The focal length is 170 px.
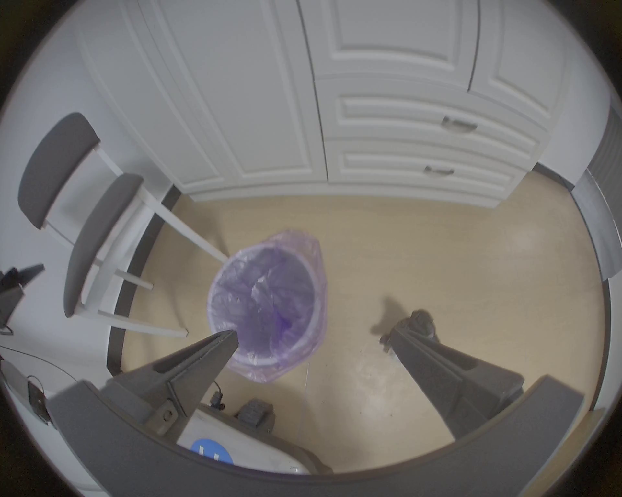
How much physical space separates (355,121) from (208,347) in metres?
0.548

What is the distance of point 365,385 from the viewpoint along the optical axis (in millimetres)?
370

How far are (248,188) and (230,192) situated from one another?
0.382 ft

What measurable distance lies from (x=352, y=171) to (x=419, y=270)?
40.9cm

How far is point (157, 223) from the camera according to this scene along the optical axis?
0.810m

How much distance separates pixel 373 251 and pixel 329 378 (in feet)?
1.369

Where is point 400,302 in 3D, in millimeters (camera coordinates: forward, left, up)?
(458, -269, -161)

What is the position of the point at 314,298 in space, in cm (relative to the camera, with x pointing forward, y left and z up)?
(27.6, -0.6, -8.3)

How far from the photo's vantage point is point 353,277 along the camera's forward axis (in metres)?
0.519

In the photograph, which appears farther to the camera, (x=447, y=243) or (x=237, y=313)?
(x=447, y=243)

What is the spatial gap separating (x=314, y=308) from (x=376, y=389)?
0.349 metres

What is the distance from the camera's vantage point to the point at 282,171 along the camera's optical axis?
60.7 cm

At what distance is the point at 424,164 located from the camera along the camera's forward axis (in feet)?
1.522

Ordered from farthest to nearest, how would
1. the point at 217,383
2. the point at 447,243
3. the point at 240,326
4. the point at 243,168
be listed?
1. the point at 243,168
2. the point at 447,243
3. the point at 217,383
4. the point at 240,326

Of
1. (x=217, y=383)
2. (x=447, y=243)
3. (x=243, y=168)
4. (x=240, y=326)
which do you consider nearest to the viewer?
(x=240, y=326)

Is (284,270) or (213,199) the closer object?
(284,270)

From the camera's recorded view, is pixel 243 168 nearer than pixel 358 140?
No

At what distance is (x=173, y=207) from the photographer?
90.2 centimetres

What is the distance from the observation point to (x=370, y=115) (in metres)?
0.366

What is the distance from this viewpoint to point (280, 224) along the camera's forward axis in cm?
66.8

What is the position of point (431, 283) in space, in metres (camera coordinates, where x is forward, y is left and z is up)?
(0.462, -0.385, -0.111)

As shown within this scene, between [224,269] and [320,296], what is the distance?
8.30 inches

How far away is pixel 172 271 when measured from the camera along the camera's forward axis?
2.162 ft
